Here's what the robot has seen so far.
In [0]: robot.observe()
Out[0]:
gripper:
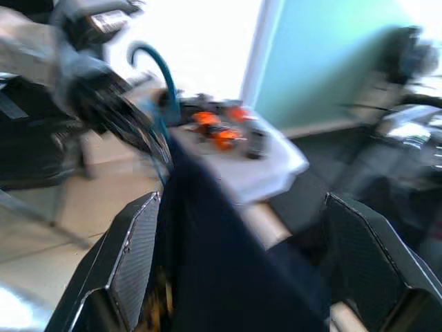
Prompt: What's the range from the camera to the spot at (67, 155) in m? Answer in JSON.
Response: {"value_m": 0.901}

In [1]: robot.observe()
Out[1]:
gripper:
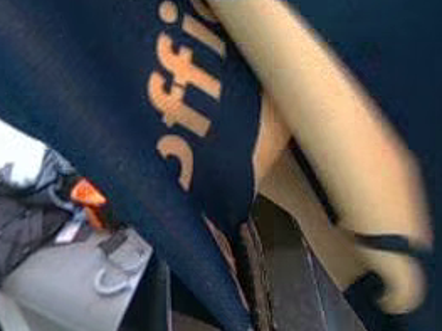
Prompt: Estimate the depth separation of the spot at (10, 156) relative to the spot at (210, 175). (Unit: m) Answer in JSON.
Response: {"value_m": 0.921}

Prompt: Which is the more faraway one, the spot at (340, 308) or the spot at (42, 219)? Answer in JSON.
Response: {"value": "spot at (42, 219)"}

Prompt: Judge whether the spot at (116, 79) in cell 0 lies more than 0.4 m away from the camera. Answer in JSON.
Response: {"value": false}

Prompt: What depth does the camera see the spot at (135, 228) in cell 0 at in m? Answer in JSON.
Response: {"value_m": 0.079}

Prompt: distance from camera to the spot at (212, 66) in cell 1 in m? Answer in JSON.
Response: {"value_m": 0.090}

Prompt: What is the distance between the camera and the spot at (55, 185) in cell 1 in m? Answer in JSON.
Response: {"value_m": 0.975}

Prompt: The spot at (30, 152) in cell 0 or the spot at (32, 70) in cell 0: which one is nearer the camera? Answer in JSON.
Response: {"value": "spot at (32, 70) in cell 0"}

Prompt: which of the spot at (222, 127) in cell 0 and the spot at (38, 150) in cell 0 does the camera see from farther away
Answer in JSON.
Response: {"value": "spot at (222, 127) in cell 0"}

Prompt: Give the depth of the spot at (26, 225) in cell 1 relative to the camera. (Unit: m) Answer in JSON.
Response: {"value_m": 0.961}

